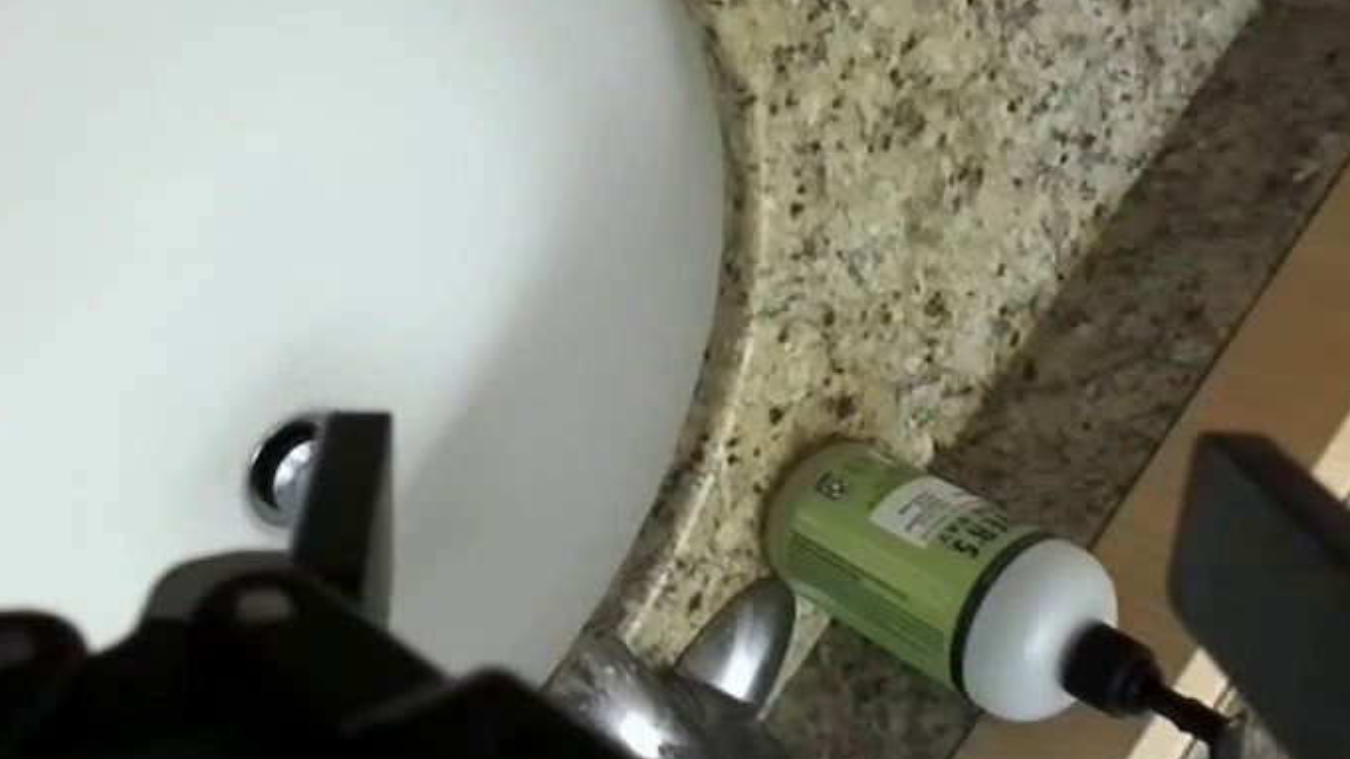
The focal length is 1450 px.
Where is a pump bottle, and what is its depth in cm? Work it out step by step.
Location: (899, 573)
Edges: (772, 499), (1226, 726)
Apparent size = √((1226 - 772)² + (726 - 499)²) = 508 px
True size ≈ 18.1 cm
Depth = focal length · true size / apparent size = 1450 · 18.1 / 508 = 51.7 cm
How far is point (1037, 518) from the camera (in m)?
0.61
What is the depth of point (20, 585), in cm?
43.0
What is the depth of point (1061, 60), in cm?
62.4
